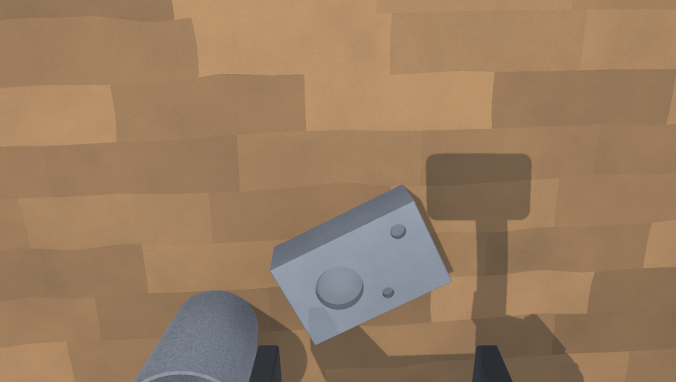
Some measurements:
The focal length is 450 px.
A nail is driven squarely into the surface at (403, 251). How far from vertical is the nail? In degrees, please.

Roughly 0 degrees.

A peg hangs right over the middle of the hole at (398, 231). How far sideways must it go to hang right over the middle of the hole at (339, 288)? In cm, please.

Roughly 4 cm.

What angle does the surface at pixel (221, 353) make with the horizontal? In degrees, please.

Roughly 87 degrees.

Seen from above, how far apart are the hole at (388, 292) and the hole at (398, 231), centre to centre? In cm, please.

Roughly 3 cm.

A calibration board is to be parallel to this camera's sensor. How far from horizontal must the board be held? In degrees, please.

Roughly 17 degrees.

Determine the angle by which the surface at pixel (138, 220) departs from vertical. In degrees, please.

Roughly 90 degrees.

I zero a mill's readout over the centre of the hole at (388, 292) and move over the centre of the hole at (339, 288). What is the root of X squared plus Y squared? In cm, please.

Roughly 2 cm.

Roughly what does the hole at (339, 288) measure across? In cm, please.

Roughly 2 cm.

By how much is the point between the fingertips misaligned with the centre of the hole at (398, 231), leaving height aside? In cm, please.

Roughly 3 cm.

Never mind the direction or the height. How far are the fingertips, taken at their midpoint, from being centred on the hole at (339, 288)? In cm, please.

Roughly 1 cm.

